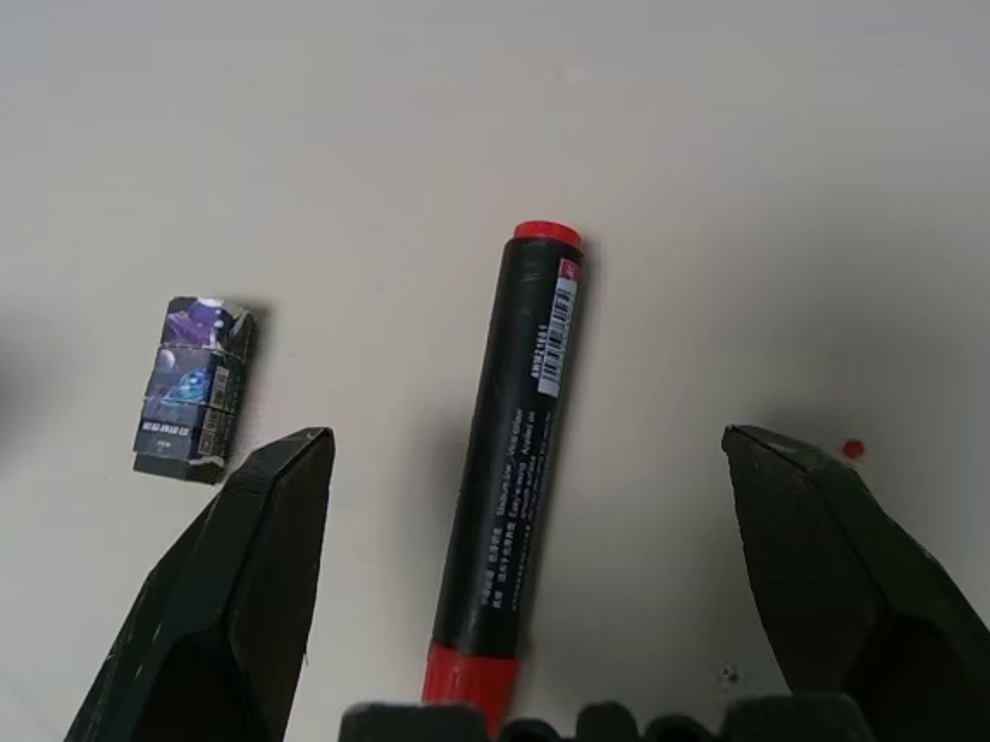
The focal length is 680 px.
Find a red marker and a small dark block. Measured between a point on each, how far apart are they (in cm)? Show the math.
Red marker: pixel (512, 467), depth ~ 14.1 cm
Small dark block: pixel (195, 388), depth ~ 15.8 cm
Difference in the image plane ~ 7.5 cm
Depth difference = 15.8 - 14.1 = 1.7 cm
Total distance = sqrt(difference in the image plane**2 + depth difference**2) = sqrt(7.5**2 + 1.7**2) = 7.7 cm
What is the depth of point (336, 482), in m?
0.155
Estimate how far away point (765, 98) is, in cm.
15.1
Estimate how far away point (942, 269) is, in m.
0.137
